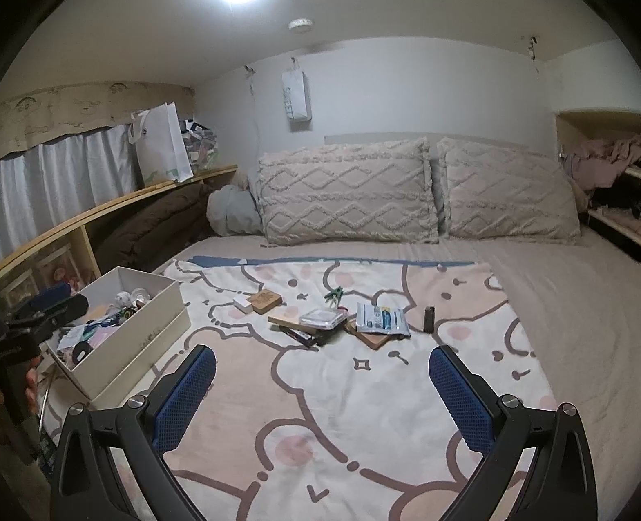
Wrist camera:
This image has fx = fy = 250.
Query: For this photo, is the spot at pixel (443, 420) or the spot at pixel (166, 164) closer to the camera?
A. the spot at pixel (166, 164) B. the spot at pixel (443, 420)
Result: B.
Query: Estimate the distance that separates the spot at pixel (350, 107) and the spot at pixel (443, 420).
A. 277 cm B. 133 cm C. 574 cm D. 64 cm
Result: B.
Query: Depth comparison between the spot at pixel (356, 188) and the spot at pixel (361, 100): which is farther?
A. the spot at pixel (356, 188) B. the spot at pixel (361, 100)
Result: B.
